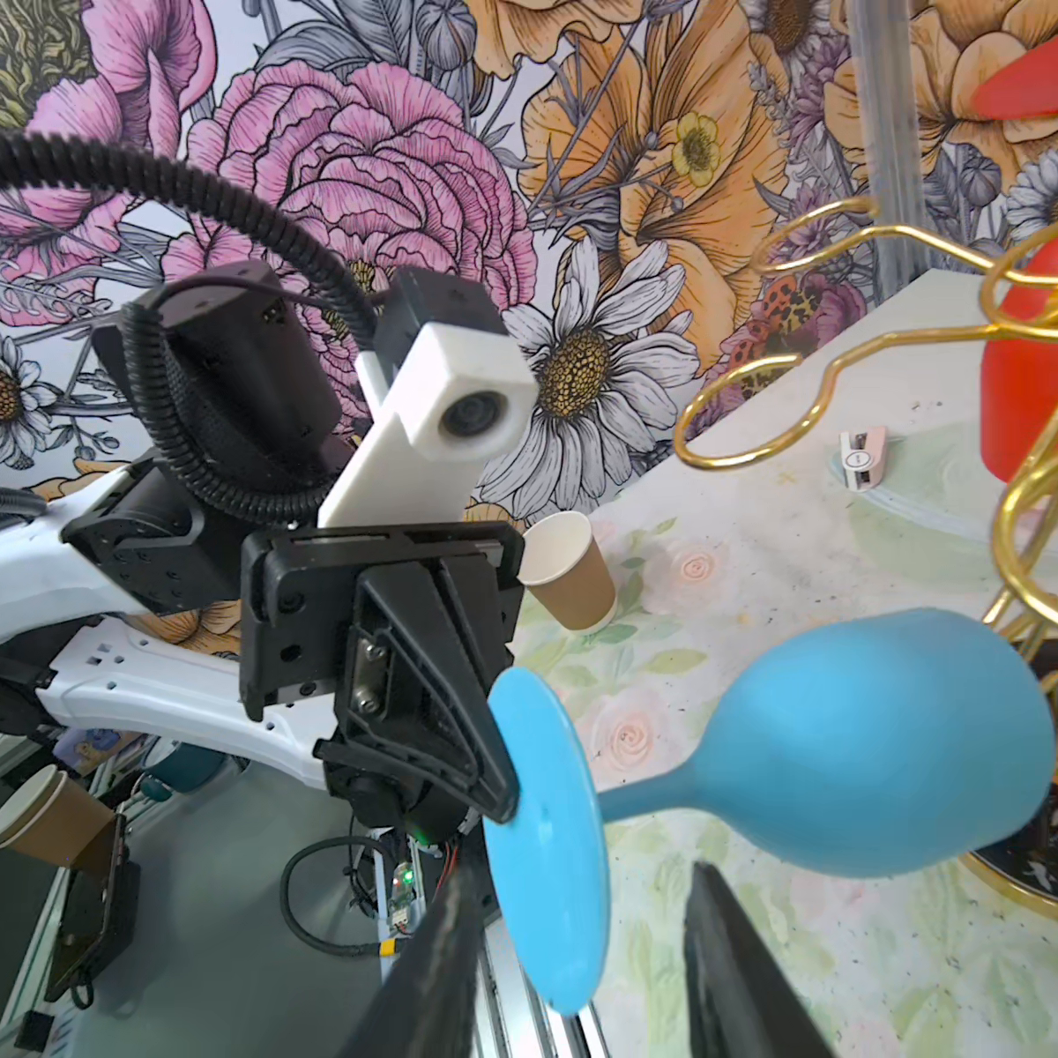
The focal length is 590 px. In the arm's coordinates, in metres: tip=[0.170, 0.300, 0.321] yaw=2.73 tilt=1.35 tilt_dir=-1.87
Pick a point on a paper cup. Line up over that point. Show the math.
Paper cup: pixel (565, 575)
Going straight down, the gripper lands: below the image
Offset right in the image ≈ -0.122 m
Offset up in the image ≈ 0.352 m
Image right, in the arm's axes = (cos(yaw), sin(yaw)) = (cos(2.73), sin(2.73)) = (-0.916, 0.400)
Image up, in the arm's axes = (-sin(yaw), cos(yaw)) = (-0.400, -0.916)
Move = offset right · image right + offset up · image up = -0.122 · (-0.916, 0.400) + 0.352 · (-0.400, -0.916) = (-0.029, -0.371) m
Goal = tip + move = (0.170, 0.300) + (-0.029, -0.371) = (0.141, -0.071) m
Distance to move = √((-0.029)² + (-0.371)²) = 0.372 m
Lined up already (within 0.02 m)? 0.372 ≥ 0.02, so no
